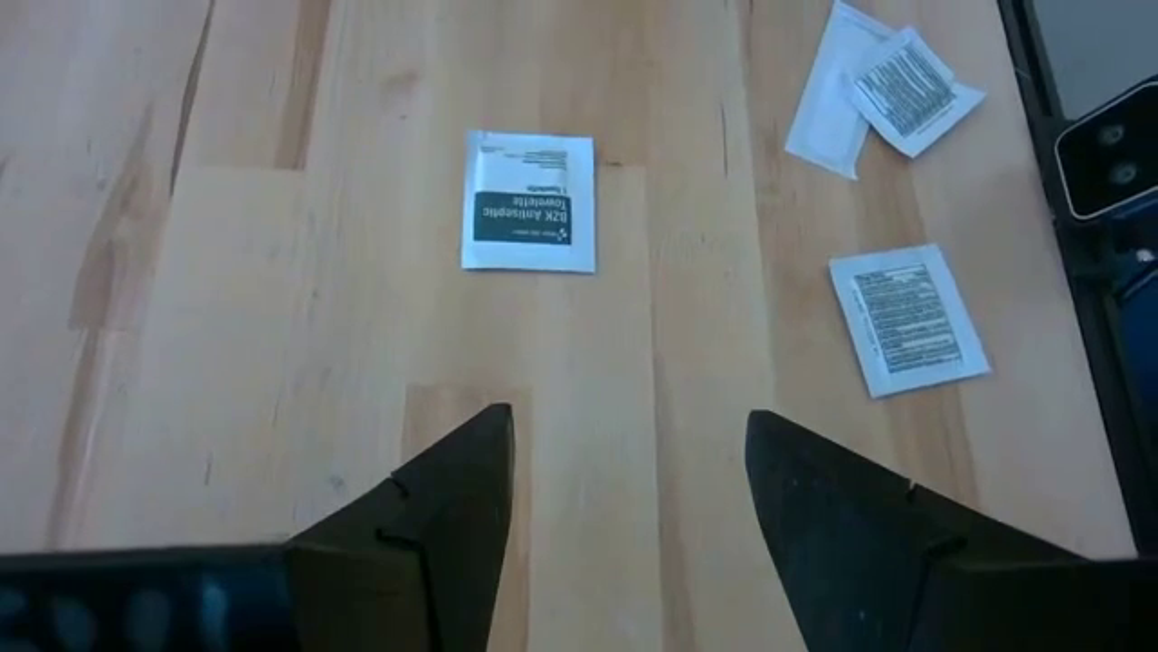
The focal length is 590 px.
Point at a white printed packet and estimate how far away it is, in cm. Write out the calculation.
Position in the image: (529, 189)
Edge pixels: (463, 199), (593, 203)
Size in pixels = √((593 − 463)² + (203 − 199)²) = 130 px
Real size ≈ 5.0 cm
Depth = focal length × real size ÷ size in pixels = 590 × 5.0 ÷ 130 = 22.7 cm
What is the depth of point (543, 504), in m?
0.195
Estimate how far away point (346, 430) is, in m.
0.193
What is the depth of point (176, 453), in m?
0.184
